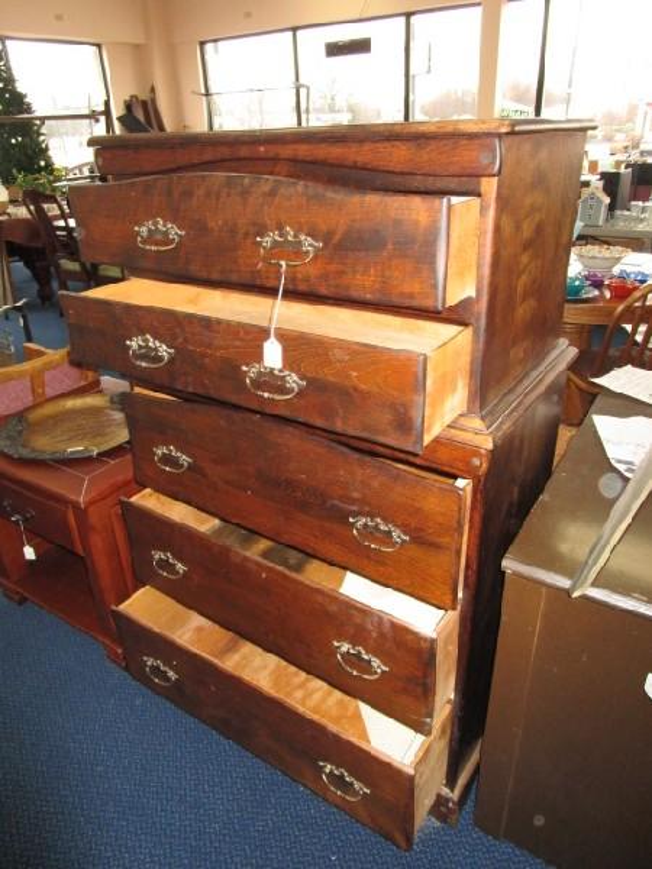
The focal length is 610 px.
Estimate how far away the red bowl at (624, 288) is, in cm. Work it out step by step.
Edges: (605, 286), (638, 288)
Actual size: about 11.8 cm
Size in the image = sqrt((638 - 605)^2 + (288 - 286)^2) = 33 px
Distance = focal length * actual size / size in the image = 610 * 11.8 / 33 = 218.1 cm
